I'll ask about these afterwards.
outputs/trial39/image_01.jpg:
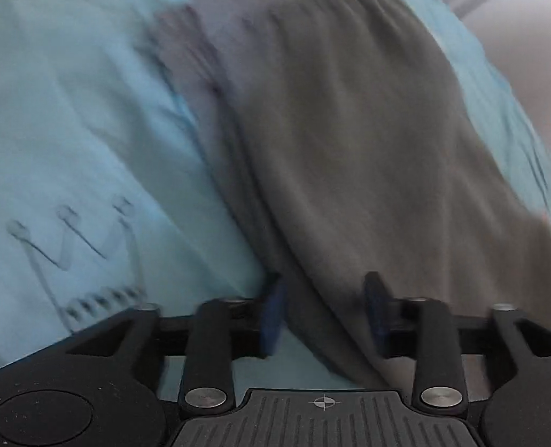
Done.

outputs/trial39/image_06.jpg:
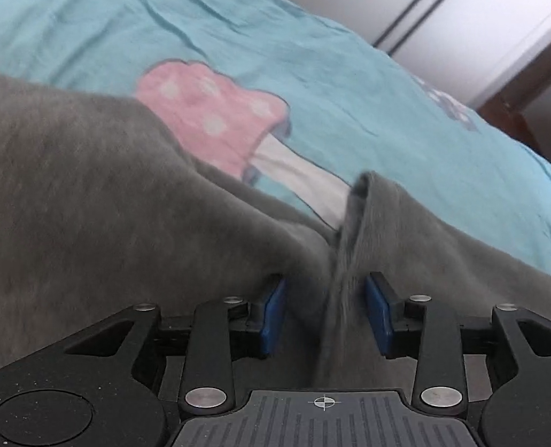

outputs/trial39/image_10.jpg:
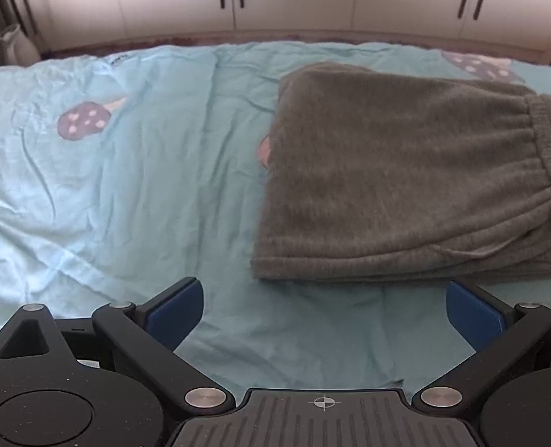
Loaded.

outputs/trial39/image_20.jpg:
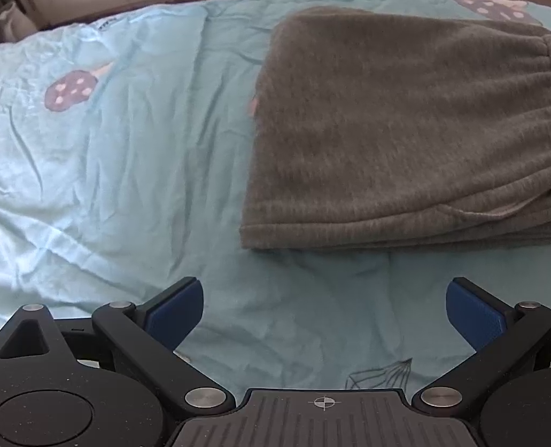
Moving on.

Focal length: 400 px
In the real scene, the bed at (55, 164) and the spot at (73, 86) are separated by 126 mm, point to point.
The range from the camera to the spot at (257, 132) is 307 mm.
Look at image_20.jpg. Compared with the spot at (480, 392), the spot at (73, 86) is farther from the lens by 395 mm.
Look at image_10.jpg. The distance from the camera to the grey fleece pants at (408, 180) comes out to 363 mm.
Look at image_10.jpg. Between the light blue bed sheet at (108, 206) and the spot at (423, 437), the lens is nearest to the spot at (423, 437).
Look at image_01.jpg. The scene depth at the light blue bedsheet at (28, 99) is 142 mm.
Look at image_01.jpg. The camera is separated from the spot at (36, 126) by 142 mm.
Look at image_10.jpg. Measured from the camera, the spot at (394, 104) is 391 mm away.
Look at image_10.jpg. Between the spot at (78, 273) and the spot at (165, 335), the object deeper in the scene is the spot at (78, 273).
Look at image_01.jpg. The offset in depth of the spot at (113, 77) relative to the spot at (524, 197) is -215 mm.
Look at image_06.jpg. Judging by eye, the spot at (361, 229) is 172 mm from the camera.
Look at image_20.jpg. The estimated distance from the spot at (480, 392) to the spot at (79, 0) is 1596 mm.
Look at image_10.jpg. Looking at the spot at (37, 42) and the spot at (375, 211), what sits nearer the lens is the spot at (375, 211).
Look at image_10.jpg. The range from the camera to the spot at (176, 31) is 1290 mm.
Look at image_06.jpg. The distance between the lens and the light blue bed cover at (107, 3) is 234 mm.
